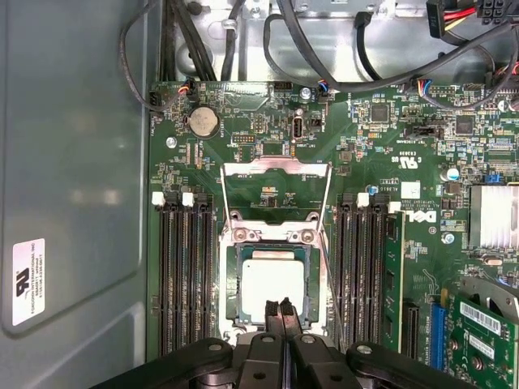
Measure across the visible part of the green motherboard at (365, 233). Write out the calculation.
True size ≈ 23.2 cm
Edge pixels: (149, 226), (484, 237)
Size in pixels = sqrt((484 - 149)^2 + (237 - 226)^2) = 335 px
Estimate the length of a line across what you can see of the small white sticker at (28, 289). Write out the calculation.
True size ≈ 3.0 cm
Edge pixels: (28, 319), (29, 241)
Size in pixels = sqrt((29 - 28)^2 + (319 - 241)^2) = 78 px
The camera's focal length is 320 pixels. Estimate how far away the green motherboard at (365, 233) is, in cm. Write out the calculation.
Depth = focal length * true size / size in pixels = 320 * 23.2 / 335 = 22.2 cm
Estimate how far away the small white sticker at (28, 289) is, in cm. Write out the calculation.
Depth = focal length * true size / size in pixels = 320 * 3.0 / 78 = 12.3 cm
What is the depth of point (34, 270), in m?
0.125
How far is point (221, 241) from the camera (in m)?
0.229
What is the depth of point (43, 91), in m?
0.128
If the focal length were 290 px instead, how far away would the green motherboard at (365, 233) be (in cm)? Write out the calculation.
Depth = focal length * true size / size in pixels = 290 * 23.2 / 335 = 20.1 cm
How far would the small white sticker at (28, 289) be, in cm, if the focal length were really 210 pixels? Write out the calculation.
Depth = focal length * true size / size in pixels = 210 * 3.0 / 78 = 8.1 cm
